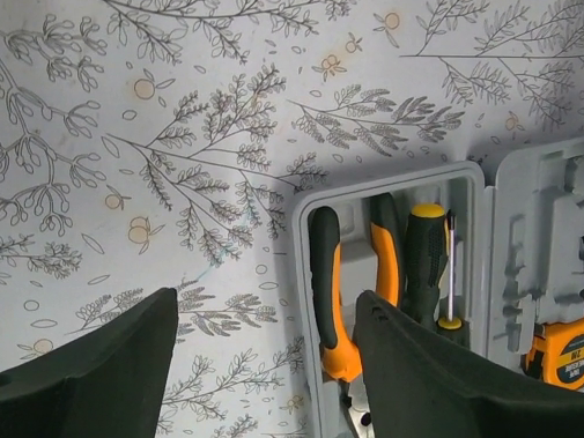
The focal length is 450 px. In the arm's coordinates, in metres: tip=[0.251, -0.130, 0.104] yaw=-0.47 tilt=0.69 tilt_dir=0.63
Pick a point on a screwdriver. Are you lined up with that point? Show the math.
Screwdriver: pixel (426, 249)
Going straight down, the gripper lands at: (203, 229)
Offset right in the picture ≈ 0.115 m
Offset up in the picture ≈ -0.013 m
Picture right, in the arm's axes = (cos(yaw), sin(yaw)) = (cos(-0.47), sin(-0.47)) = (0.892, -0.453)
Picture up, in the arm's axes = (-sin(yaw), cos(yaw)) = (0.453, 0.892)
Move = offset right × picture right + offset up × picture up = 0.115 × (0.892, -0.453) + (-0.013) × (0.453, 0.892) = (0.097, -0.064) m
Goal = tip + move = (0.251, -0.130) + (0.097, -0.064) = (0.348, -0.194) m
Length of the move = √(0.097² + (-0.064)²) = 0.116 m
Lined up (within 0.02 m)? 0.116 ≥ 0.02, so no
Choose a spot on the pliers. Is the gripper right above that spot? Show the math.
Pliers: pixel (340, 355)
Going straight down, the gripper lands at: (203, 229)
Offset right in the picture ≈ 0.070 m
Offset up in the picture ≈ -0.074 m
Picture right, in the arm's axes = (cos(yaw), sin(yaw)) = (cos(-0.47), sin(-0.47)) = (0.892, -0.453)
Picture up, in the arm's axes = (-sin(yaw), cos(yaw)) = (0.453, 0.892)
Move = offset right × picture right + offset up × picture up = 0.070 × (0.892, -0.453) + (-0.074) × (0.453, 0.892) = (0.029, -0.098) m
Goal = tip + move = (0.251, -0.130) + (0.029, -0.098) = (0.280, -0.228) m
Length of the move = √(0.029² + (-0.098)²) = 0.102 m
Lined up (within 0.02 m)? 0.102 ≥ 0.02, so no
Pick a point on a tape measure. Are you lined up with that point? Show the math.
Tape measure: pixel (564, 356)
Going straight down, the gripper lands at: (203, 229)
Offset right in the picture ≈ 0.255 m
Offset up in the picture ≈ -0.111 m
Picture right, in the arm's axes = (cos(yaw), sin(yaw)) = (cos(-0.47), sin(-0.47)) = (0.892, -0.453)
Picture up, in the arm's axes = (-sin(yaw), cos(yaw)) = (0.453, 0.892)
Move = offset right × picture right + offset up × picture up = 0.255 × (0.892, -0.453) + (-0.111) × (0.453, 0.892) = (0.177, -0.215) m
Goal = tip + move = (0.251, -0.130) + (0.177, -0.215) = (0.428, -0.345) m
Length of the move = √(0.177² + (-0.215)²) = 0.278 m
Lined up (within 0.02 m)? 0.278 ≥ 0.02, so no
